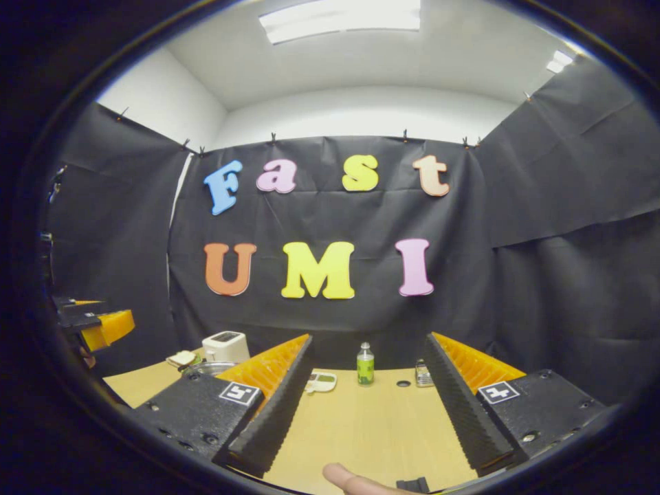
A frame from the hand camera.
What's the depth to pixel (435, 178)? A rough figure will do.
107 cm
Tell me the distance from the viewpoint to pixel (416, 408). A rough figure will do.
47 cm
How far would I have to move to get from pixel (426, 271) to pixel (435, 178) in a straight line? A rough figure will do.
59 cm
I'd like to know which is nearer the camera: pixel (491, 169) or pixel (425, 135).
pixel (491, 169)
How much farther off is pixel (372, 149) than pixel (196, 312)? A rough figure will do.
22 cm
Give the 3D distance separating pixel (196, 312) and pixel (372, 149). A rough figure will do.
144 cm
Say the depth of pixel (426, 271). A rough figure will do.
97 cm
